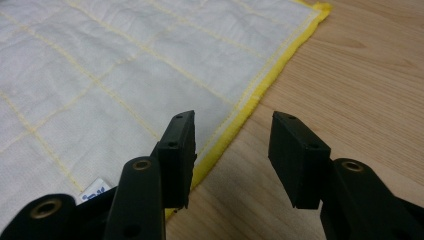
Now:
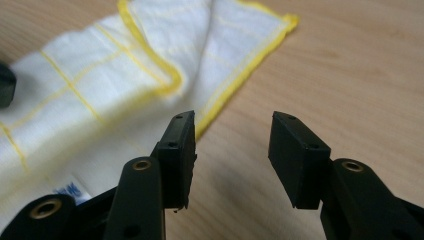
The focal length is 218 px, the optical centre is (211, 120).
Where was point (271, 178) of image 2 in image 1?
hidden
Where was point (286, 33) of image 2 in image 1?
[318, 22]
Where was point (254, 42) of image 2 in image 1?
[285, 32]
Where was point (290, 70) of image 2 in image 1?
[326, 62]
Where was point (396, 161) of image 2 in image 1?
out of view
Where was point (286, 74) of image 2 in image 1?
[322, 66]
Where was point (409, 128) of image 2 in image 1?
out of view
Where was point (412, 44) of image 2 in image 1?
out of view
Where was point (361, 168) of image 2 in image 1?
on the gripper
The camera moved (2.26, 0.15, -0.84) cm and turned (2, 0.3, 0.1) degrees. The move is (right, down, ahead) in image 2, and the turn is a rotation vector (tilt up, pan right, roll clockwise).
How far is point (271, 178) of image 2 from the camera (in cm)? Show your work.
In image 1: hidden, so can't triangulate
Estimated depth: about 12.8 cm
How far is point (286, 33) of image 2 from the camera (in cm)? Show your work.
In image 1: (318, 22)
Lens distortion: small
With the camera's turn undone = (318, 22) rotated by (-2, -0.3, -0.1) degrees = (315, 31)
Parallax in x = 315 - 286 = 29 px
Pixels from centre = 315 - 211 = 104 px
Depth = (focal length * move right - pixels from centre * move ahead) / parallax = (218 * 2.26 - 104 * (-0.84)) / 29 = (492.68 - (-87.36)) / 29 = 580.04 / 29 = 20.0 cm
